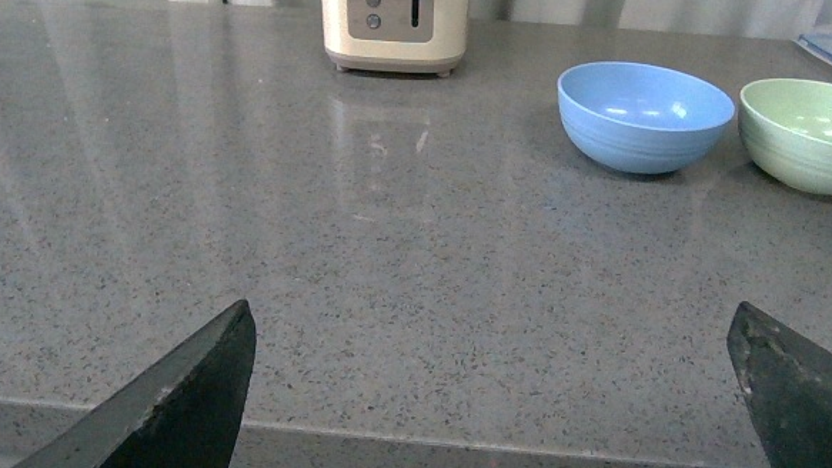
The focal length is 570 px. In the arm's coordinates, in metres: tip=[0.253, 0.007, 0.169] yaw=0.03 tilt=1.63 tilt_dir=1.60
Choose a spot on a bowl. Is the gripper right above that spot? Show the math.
Bowl: at (612, 129)
Going straight down, the gripper lands: below the picture
Error right in the picture: about 0.118 m
Error up in the picture: about 0.294 m
Picture right, in the arm's axes = (cos(yaw), sin(yaw)) = (cos(0.03), sin(0.03)) = (1.000, 0.030)
Picture up, in the arm's axes = (-sin(yaw), cos(yaw)) = (-0.030, 1.000)
Move = error right * picture right + error up * picture up = 0.118 * (1.000, 0.030) + 0.294 * (-0.030, 1.000) = (0.109, 0.298) m
Target = tip + move = (0.253, 0.007) + (0.109, 0.298) = (0.362, 0.305) m
Distance to move = sqrt(0.109^2 + 0.298^2) = 0.317 m
Lined up (within 0.02 m)? 0.317 >= 0.02, so no
